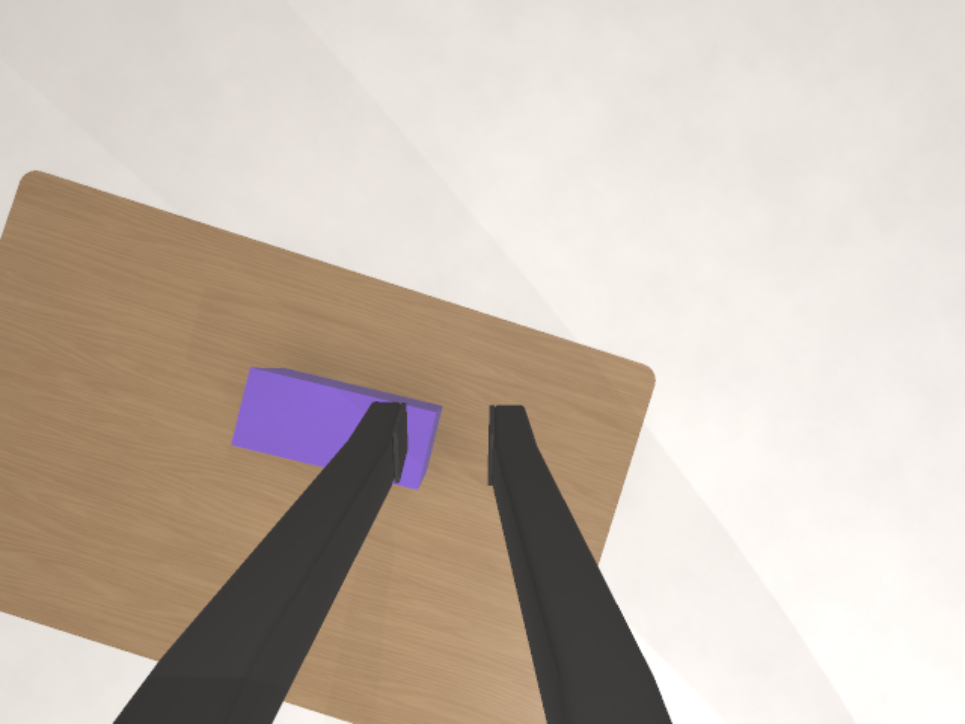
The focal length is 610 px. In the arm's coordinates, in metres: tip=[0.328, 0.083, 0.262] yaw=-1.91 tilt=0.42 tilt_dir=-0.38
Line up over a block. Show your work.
Block: pixel (323, 420)
Spot straight below the gripper: (467, 391)
Gap right in the image ≈ -0.083 m
Gap up in the image ≈ -0.017 m
Image right, in the arm's axes = (cos(yaw), sin(yaw)) = (cos(-1.91), sin(-1.91)) = (-0.333, -0.943)
Image up, in the arm's axes = (-sin(yaw), cos(yaw)) = (0.943, -0.333)
Move = gap right * image right + gap up * image up = -0.083 * (-0.333, -0.943) + (-0.017) * (0.943, -0.333) = (0.012, 0.084) m
New position = tip + move = (0.328, 0.083) + (0.012, 0.084) = (0.340, 0.167) m
Distance to move = sqrt(0.012^2 + 0.084^2) = 0.085 m
Lined up before moving (within 0.02 m)? 0.085 >= 0.02, so no
